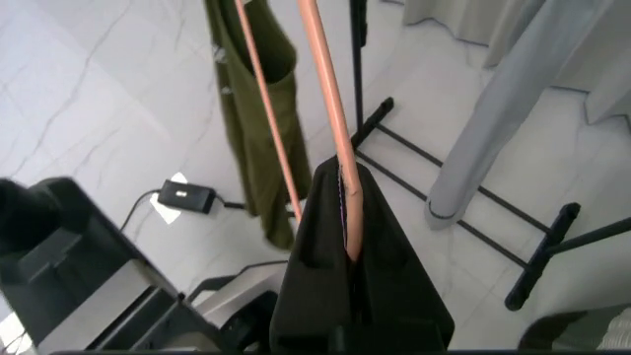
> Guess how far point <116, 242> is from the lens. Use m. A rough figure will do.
approx. 0.44 m
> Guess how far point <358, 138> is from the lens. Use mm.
approx. 1218 mm
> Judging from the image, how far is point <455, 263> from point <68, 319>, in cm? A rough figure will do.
approx. 100 cm
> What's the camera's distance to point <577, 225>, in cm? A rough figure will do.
approx. 101 cm
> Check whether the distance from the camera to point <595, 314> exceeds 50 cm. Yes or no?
yes
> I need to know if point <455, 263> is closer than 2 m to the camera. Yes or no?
yes
